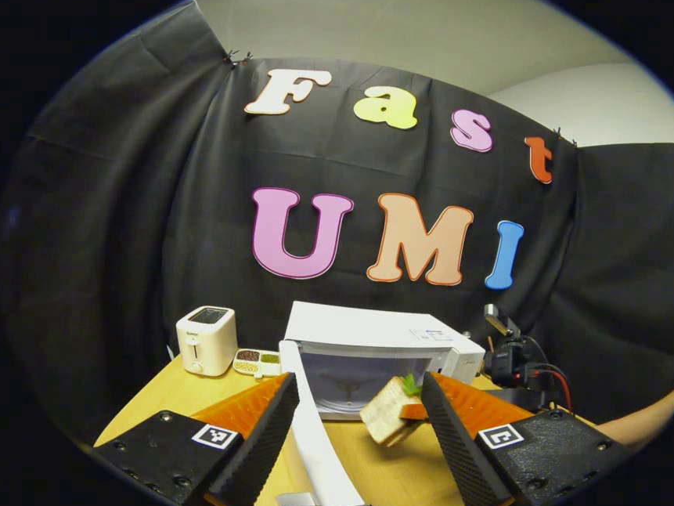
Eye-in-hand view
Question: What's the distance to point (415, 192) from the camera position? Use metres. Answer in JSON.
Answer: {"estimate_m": 0.772}

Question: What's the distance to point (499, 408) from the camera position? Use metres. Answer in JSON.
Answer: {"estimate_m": 0.080}

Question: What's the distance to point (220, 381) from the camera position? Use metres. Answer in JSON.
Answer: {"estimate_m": 0.499}

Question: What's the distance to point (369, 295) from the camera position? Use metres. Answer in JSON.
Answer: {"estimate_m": 0.770}

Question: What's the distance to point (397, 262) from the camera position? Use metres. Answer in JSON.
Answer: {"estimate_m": 0.765}

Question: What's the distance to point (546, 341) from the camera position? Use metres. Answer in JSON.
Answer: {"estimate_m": 0.721}

